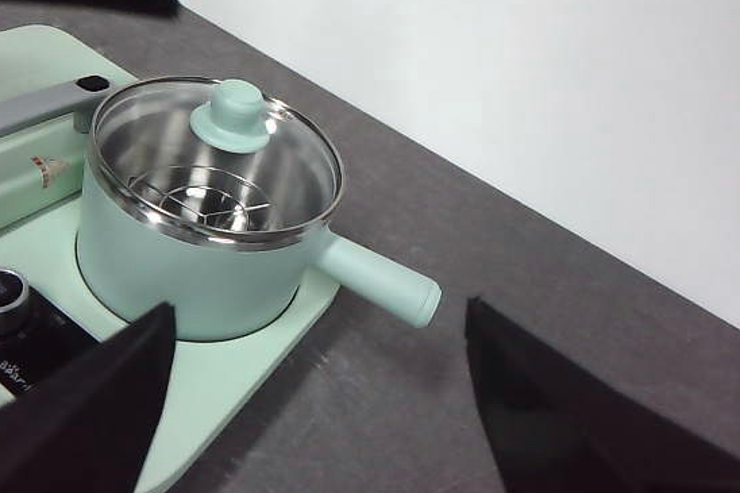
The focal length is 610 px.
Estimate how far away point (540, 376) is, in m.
0.09
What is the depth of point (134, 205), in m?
0.32
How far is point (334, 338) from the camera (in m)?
0.48
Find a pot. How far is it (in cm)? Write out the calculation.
Location: (211, 193)
Edge pixels: (258, 91), (258, 327)
Apparent span = 327 − 91 = 236 px
Real span ≈ 14.8 cm
Depth = focal length × real span ÷ apparent span = 610 × 14.8 ÷ 236 = 38.3 cm
